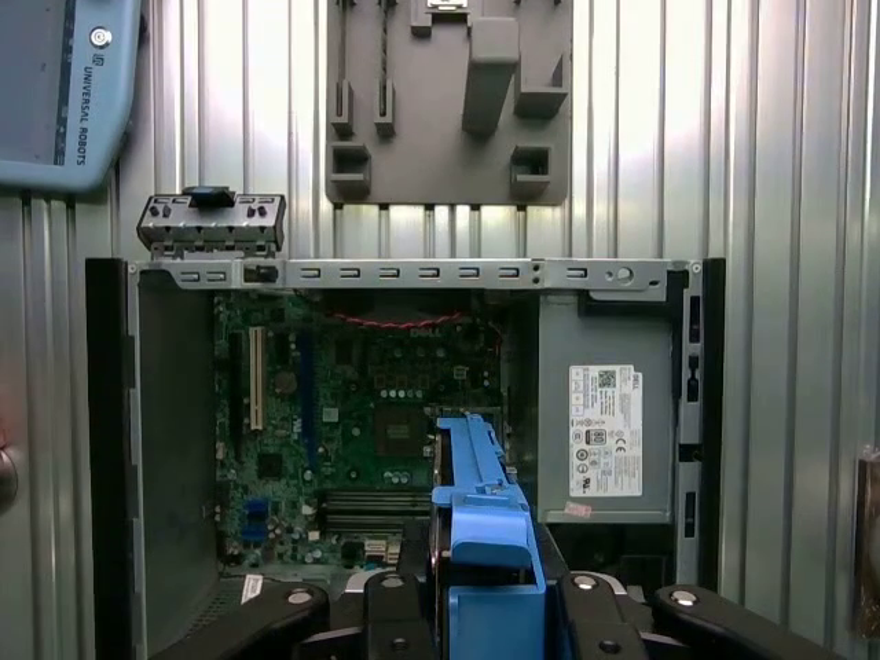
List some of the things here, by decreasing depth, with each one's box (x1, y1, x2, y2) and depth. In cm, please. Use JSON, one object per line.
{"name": "green motherboard", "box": [214, 292, 505, 568], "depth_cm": 45.9}
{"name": "metal bracket", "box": [138, 187, 286, 260], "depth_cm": 34.2}

